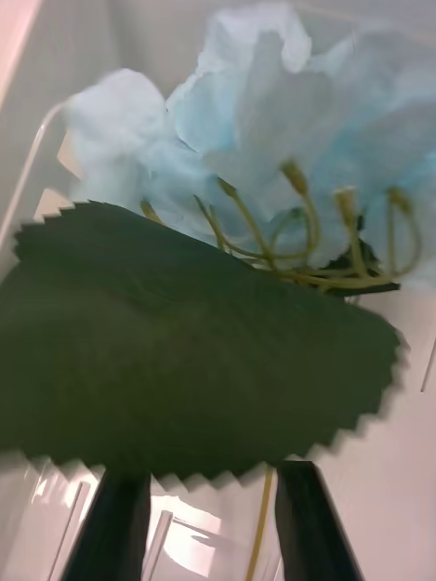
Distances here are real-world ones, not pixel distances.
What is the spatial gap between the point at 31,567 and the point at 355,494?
177mm

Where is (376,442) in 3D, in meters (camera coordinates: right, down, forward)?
(0.085, 0.082, 0.195)

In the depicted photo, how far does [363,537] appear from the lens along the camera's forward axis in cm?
19.1

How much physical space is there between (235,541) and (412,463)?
103 millimetres

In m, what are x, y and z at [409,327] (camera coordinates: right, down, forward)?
(0.104, 0.020, 0.198)

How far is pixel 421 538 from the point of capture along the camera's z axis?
190 millimetres

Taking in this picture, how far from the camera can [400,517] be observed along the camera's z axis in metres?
0.192

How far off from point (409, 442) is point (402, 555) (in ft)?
0.191

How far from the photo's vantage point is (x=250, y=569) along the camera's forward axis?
0.624 ft

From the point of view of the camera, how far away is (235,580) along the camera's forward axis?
0.190 metres

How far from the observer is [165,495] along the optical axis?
0.644 ft

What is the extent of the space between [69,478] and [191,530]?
7.2 cm

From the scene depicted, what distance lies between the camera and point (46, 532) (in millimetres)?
194

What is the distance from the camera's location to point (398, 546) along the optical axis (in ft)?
0.624

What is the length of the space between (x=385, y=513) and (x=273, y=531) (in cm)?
6.0

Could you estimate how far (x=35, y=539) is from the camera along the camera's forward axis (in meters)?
0.194

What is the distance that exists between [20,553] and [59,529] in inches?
0.93

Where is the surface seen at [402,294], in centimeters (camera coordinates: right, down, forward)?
(10.1, 0.2, 19.9)
